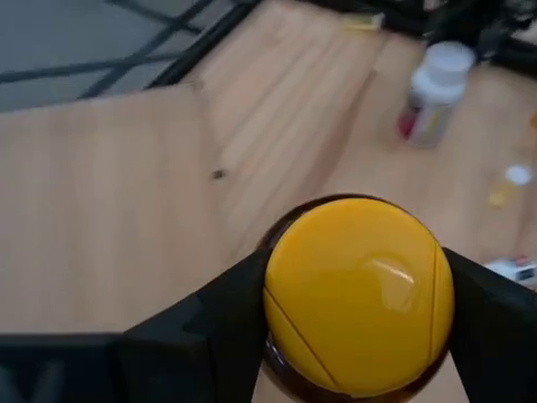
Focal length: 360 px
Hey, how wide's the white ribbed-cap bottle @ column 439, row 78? The white ribbed-cap bottle @ column 439, row 78 is approximately 60 millimetres in width.
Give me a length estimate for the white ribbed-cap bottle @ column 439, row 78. In real life, the white ribbed-cap bottle @ column 439, row 78 is about 141 millimetres long.
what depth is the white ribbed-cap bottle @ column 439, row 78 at Measured from the camera, the white ribbed-cap bottle @ column 439, row 78 is 422 millimetres away.
